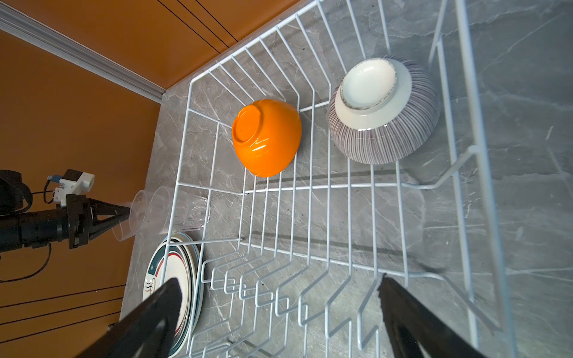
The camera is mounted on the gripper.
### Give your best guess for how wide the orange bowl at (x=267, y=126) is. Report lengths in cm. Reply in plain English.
Roughly 9.6 centimetres.

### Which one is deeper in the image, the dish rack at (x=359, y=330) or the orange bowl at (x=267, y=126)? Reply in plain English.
Looks like the orange bowl.

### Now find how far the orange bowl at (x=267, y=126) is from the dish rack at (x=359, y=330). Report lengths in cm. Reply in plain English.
approx 22.7 centimetres

